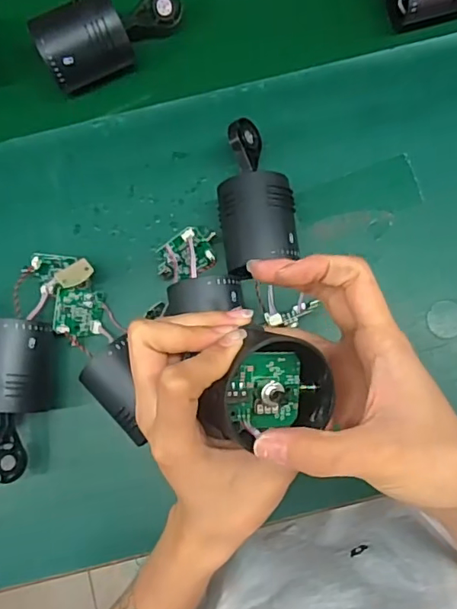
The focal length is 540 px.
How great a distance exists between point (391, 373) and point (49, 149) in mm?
350

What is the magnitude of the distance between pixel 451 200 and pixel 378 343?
248mm

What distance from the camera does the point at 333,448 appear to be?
21.4 centimetres

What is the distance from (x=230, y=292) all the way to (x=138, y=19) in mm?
241

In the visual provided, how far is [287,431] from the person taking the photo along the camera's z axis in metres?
0.221

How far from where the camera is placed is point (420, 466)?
0.711 ft

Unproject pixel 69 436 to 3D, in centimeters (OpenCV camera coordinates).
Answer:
(-13.8, 11.6, 46.9)

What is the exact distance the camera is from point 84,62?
0.434m

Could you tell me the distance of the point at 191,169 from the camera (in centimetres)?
44.9

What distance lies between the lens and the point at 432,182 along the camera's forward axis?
0.436 meters

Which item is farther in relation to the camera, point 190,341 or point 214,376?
point 190,341

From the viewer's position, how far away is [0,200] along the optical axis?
45.4cm

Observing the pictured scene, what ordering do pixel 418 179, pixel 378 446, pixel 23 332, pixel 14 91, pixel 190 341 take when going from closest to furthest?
1. pixel 378 446
2. pixel 190 341
3. pixel 23 332
4. pixel 418 179
5. pixel 14 91

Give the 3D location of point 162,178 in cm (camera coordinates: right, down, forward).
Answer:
(-5.3, -10.2, 44.9)

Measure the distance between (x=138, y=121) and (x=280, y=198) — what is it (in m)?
0.150

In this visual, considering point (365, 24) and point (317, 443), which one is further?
point (365, 24)

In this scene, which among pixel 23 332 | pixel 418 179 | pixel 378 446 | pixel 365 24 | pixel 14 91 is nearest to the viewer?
pixel 378 446

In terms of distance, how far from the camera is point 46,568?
1.465 feet

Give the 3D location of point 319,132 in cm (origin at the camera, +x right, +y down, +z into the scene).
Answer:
(7.6, -14.0, 44.6)

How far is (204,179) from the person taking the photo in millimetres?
447

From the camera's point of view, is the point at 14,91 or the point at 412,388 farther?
the point at 14,91

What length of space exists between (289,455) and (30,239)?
0.315 m

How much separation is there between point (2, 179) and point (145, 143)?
12.0 cm
